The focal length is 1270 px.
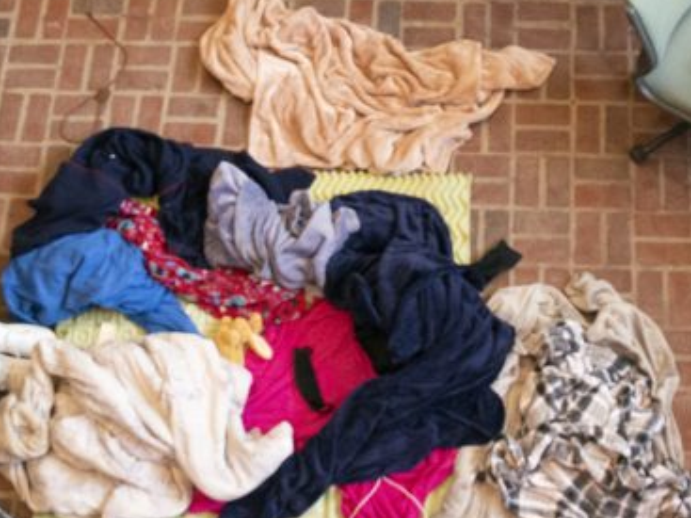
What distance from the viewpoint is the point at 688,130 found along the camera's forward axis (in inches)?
191

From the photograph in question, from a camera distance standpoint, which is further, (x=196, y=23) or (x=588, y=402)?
(x=196, y=23)

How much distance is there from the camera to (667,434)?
14.4ft

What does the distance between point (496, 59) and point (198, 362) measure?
1680 mm

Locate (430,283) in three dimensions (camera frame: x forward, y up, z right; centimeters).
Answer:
(446, -8, 30)

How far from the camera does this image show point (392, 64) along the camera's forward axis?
504 cm

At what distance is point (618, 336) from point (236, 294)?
138cm

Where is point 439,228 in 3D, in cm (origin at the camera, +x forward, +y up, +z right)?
(469, 11, 35)

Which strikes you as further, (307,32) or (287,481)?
(307,32)

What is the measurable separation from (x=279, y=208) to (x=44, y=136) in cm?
109

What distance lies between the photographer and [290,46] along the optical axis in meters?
5.10

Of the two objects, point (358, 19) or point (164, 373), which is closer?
point (164, 373)

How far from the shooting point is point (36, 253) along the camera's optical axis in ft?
15.2

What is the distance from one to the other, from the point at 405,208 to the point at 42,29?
5.81ft

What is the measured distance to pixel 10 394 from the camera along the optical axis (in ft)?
14.6

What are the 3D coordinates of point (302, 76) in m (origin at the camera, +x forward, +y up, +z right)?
(5.02, 0.72, -0.17)

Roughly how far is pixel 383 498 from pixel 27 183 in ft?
6.19

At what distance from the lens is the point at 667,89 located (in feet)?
14.5

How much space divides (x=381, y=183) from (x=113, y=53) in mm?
1273

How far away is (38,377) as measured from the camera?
14.6 ft

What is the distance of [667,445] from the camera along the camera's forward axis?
437cm
